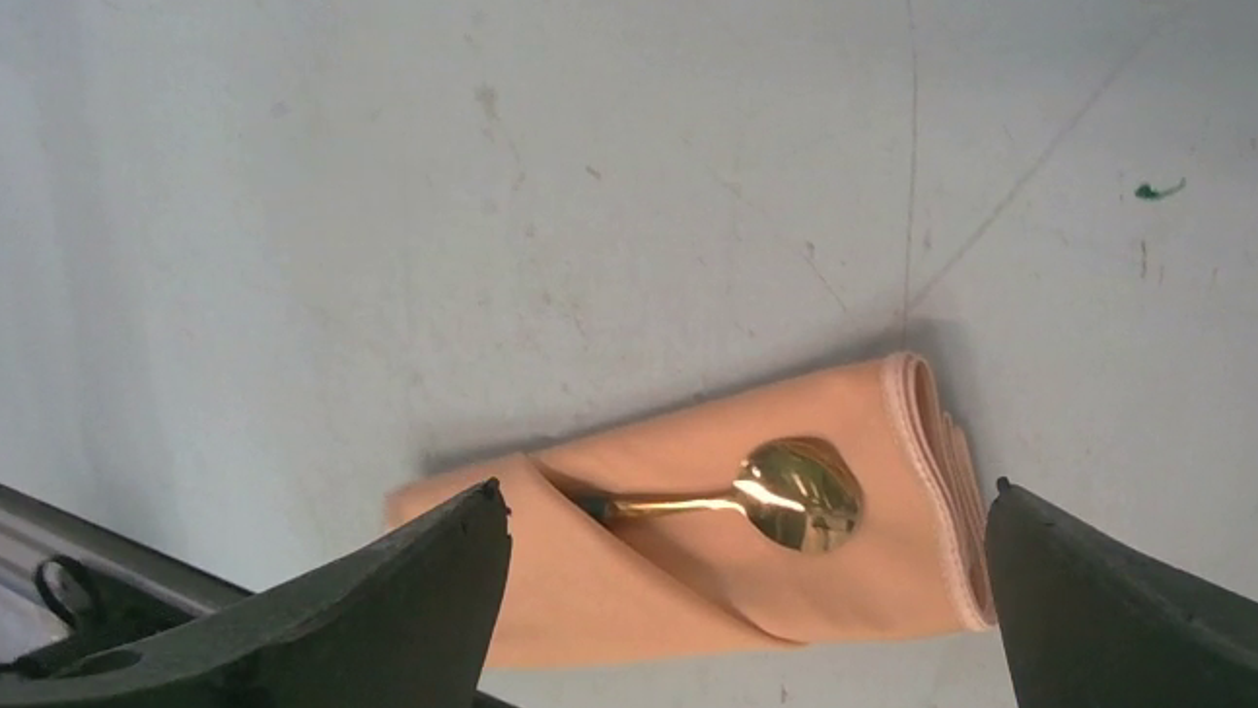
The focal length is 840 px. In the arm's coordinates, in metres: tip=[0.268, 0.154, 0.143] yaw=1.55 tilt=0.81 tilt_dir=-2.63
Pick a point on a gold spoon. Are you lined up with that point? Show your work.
Gold spoon: pixel (796, 491)
Spot straight below the gripper: (933, 383)
Error right in the picture ≈ -0.043 m
Error up in the picture ≈ -0.040 m
Picture right, in the arm's axes = (cos(yaw), sin(yaw)) = (cos(1.55), sin(1.55)) = (0.021, 1.000)
Picture up, in the arm's axes = (-sin(yaw), cos(yaw)) = (-1.000, 0.021)
Move = error right · picture right + error up · picture up = -0.043 · (0.021, 1.000) + (-0.040) · (-1.000, 0.021) = (0.039, -0.044) m
Goal = tip + move = (0.268, 0.154) + (0.039, -0.044) = (0.307, 0.110) m
Length of the move = √(0.039² + (-0.044)²) = 0.059 m
Lined up (within 0.02 m)? 0.059 ≥ 0.02, so no
